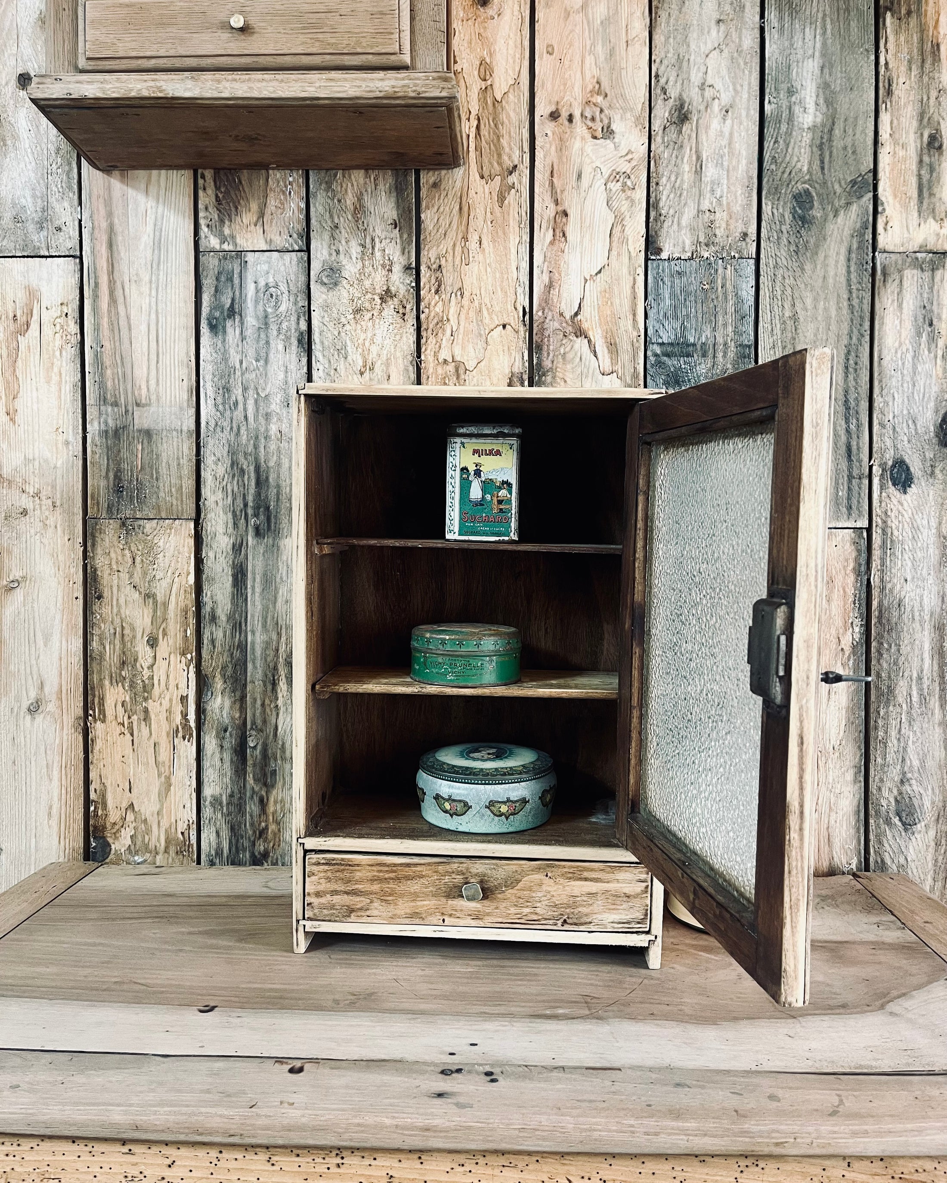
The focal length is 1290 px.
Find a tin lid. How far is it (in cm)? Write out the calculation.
Location: (485, 763)
Endpoints: (420, 762), (552, 764)
Size in the image = sqrt((552 - 420)^2 + (764 - 762)^2) = 132 px
Physical size: about 17.6 cm
Distance = focal length * physical size / size in the image = 1290 * 17.6 / 132 = 172.0 cm
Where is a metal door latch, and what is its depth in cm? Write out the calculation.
Location: (771, 651)
Endpoints: (771, 598), (771, 705)
Size in the image = 705 - 598 = 107 px
Physical size: about 10.6 cm
Distance = focal length * physical size / size in the image = 1290 * 10.6 / 107 = 127.8 cm
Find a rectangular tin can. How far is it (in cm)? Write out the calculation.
Location: (483, 482)
Endpoints: (483, 423), (483, 541)
Size in the image = 541 - 423 = 118 px
Physical size: about 15.8 cm
Distance = focal length * physical size / size in the image = 1290 * 15.8 / 118 = 172.7 cm
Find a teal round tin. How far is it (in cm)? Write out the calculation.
Location: (485, 787)
Endpoints: (417, 786), (554, 788)
Size in the image = sqrt((554 - 417)^2 + (788 - 786)^2) = 137 px
Physical size: about 18.2 cm
Distance = focal length * physical size / size in the image = 1290 * 18.2 / 137 = 171.4 cm
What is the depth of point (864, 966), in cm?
163.5
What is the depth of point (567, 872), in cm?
165.0
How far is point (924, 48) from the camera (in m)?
1.871
